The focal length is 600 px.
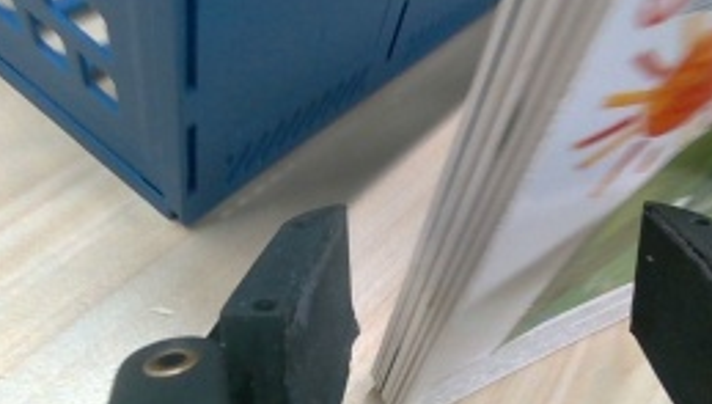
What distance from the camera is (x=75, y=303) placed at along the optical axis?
15.2 cm

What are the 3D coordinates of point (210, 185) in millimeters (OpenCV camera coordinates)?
(-37, -4, 163)

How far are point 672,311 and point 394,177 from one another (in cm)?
12.3

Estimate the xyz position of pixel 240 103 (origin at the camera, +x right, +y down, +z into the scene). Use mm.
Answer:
(-27, -23, 147)

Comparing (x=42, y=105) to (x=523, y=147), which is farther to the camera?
(x=42, y=105)

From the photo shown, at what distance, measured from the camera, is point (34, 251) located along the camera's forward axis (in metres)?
0.16

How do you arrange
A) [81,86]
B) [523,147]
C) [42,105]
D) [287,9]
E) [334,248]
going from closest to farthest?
[523,147] < [334,248] < [287,9] < [81,86] < [42,105]

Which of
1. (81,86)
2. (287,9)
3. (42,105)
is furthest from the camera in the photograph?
(42,105)

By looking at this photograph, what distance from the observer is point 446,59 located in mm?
234

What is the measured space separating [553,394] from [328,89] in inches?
4.31

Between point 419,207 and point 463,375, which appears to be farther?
point 419,207

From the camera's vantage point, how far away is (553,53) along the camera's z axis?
61 mm

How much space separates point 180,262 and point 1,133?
6.1cm

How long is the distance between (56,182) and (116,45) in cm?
5.4

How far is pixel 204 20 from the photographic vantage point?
0.12m

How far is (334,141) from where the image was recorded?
19.7cm

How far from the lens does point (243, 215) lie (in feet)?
0.57

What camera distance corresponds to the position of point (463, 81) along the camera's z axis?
22.8 cm

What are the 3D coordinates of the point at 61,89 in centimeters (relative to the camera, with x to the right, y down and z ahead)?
(-7.5, -2.9, 16.6)

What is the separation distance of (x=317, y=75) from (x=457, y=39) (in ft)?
0.31

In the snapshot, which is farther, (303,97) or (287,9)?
(303,97)

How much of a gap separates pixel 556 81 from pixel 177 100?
0.289ft

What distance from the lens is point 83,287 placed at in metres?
0.15
